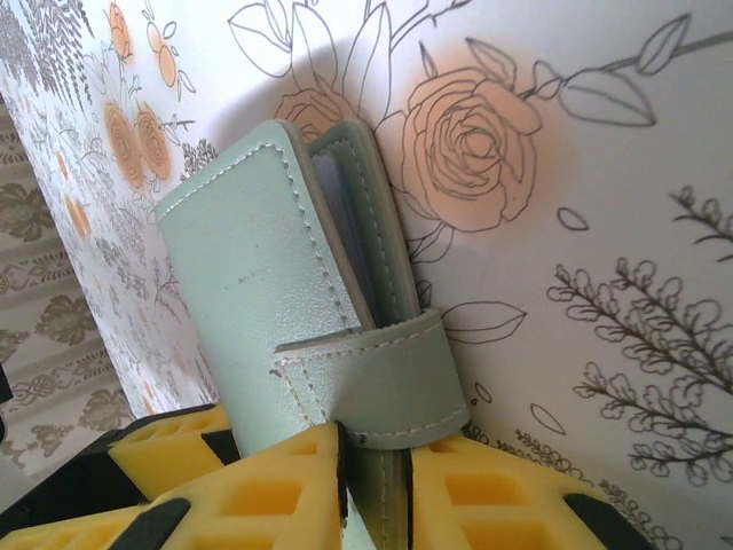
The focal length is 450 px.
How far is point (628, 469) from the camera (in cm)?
7.0
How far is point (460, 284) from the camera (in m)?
0.082
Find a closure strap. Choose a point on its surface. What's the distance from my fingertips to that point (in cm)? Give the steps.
Where the fingertips would meet: pixel (375, 445), depth ≈ 9.3 cm
Closure strap: pixel (387, 383), depth ≈ 8.0 cm
Forward = object depth − fingertip depth = 8.0 − 9.3 = -1.3 cm
Right of the fingertips ≈ 0.2 cm
Down from the fingertips ≈ -1.6 cm
Straight-line distance = √(forward² + right² + down²) = √((-1.3)² + 0.2² + (-1.6)²) = 2.1 cm
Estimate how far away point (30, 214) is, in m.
0.521
